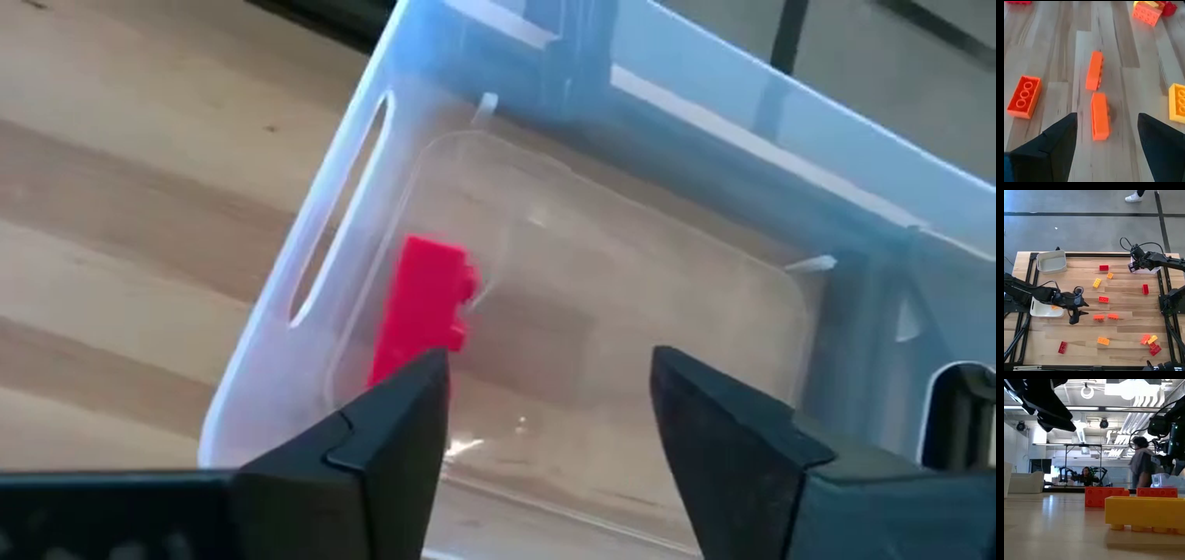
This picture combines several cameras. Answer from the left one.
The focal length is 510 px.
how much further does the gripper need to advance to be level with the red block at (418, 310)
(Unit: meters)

0.034 metres

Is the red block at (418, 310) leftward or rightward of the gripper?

left

